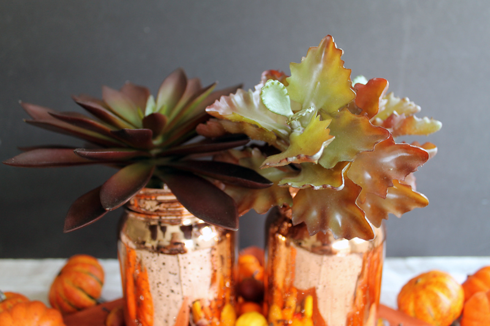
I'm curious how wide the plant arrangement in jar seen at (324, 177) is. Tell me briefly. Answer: Approximately 7.2 inches.
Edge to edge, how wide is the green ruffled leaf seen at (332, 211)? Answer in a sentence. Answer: I'd say 2.0 inches.
